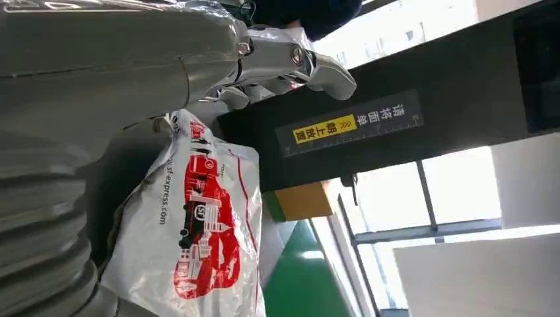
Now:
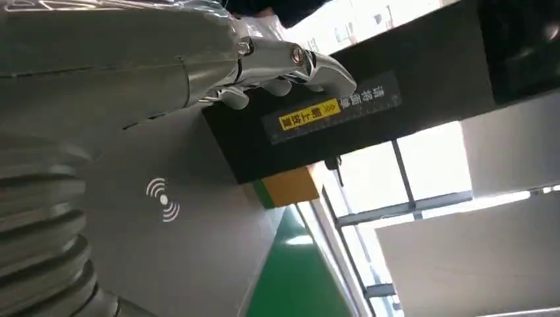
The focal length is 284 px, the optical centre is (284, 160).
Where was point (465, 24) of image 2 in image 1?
[497, 43]
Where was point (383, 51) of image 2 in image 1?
[406, 68]
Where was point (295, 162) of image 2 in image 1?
[308, 177]
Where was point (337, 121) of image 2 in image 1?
[353, 138]
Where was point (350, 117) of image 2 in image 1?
[367, 134]
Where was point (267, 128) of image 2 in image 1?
[280, 140]
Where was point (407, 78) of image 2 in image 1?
[430, 97]
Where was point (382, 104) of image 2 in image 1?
[402, 123]
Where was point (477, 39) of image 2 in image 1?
[510, 61]
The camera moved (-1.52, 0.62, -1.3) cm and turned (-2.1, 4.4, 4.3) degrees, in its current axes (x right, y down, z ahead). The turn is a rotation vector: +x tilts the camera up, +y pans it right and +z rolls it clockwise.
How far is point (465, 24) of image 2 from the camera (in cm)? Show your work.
In image 1: (497, 43)
Lens distortion: small
Corrected for the turn = (497, 43) rotated by (2.1, -4.4, -4.3) degrees = (459, 23)
Shift in x = 459 − 465 = -6 px, too small to triangulate
Estimated depth ≈ 35.4 cm
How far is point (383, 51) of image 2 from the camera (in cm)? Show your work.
In image 1: (406, 68)
Lens distortion: small
Corrected for the turn = (406, 68) rotated by (2.1, -4.4, -4.3) degrees = (375, 51)
Shift in x = 375 − 383 = -8 px, too small to triangulate
Estimated depth ≈ 39.1 cm
